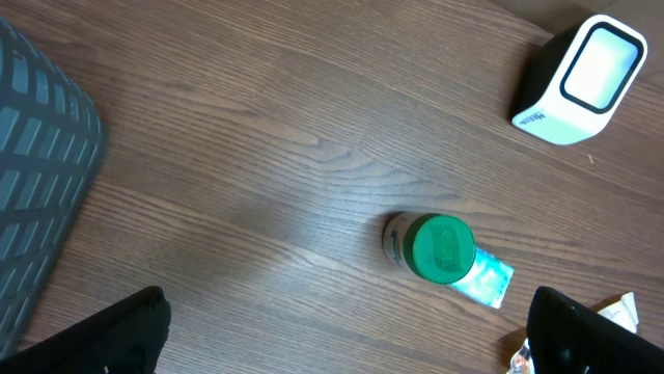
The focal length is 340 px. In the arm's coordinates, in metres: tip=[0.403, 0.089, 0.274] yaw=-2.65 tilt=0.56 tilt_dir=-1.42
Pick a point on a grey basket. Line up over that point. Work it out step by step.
Grey basket: pixel (52, 129)
Going straight down, the gripper lands at: (279, 236)
Error right in the picture ~ -0.158 m
Error up in the picture ~ 0.080 m
Picture right, in the arm's axes = (cos(yaw), sin(yaw)) = (cos(-2.65), sin(-2.65)) = (-0.882, -0.472)
Picture up, in the arm's axes = (-sin(yaw), cos(yaw)) = (0.472, -0.882)
Move = error right * picture right + error up * picture up = -0.158 * (-0.882, -0.472) + 0.080 * (0.472, -0.882) = (0.177, 0.004) m
Goal = tip + move = (0.403, 0.089) + (0.177, 0.004) = (0.580, 0.093) m
Distance to move = sqrt(0.177**2 + 0.004**2) = 0.177 m
Lined up before the move (within 0.02 m)? 0.177 >= 0.02, so no
